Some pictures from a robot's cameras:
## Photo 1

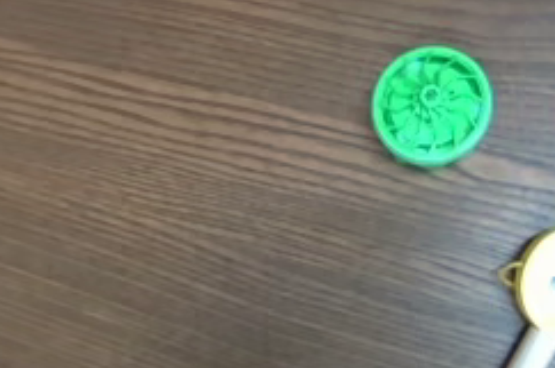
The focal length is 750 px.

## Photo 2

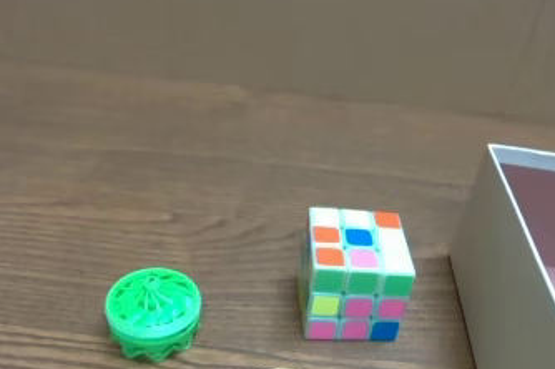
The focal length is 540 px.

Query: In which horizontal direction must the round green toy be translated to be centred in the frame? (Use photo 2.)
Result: right
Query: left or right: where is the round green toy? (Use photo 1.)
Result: right
